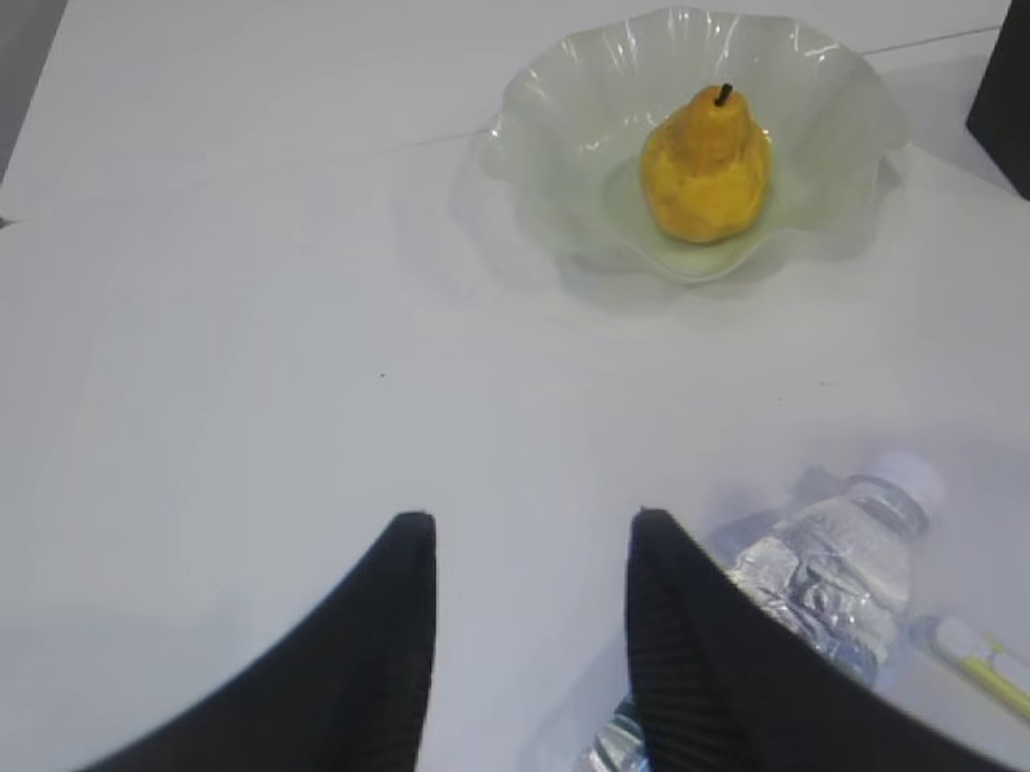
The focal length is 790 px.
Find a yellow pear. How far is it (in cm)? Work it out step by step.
Location: (705, 156)
Endpoints: (677, 111), (737, 232)
Apparent size = √((737 − 677)² + (232 − 111)²) = 135 px
Real size ≈ 7.0 cm
Distance = focal length × real size / apparent size = 790 × 7.0 / 135 = 41.0 cm
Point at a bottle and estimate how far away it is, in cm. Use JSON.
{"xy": [828, 571], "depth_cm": 27.7}
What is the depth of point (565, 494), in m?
0.36
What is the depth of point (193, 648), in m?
0.34
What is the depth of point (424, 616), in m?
0.11
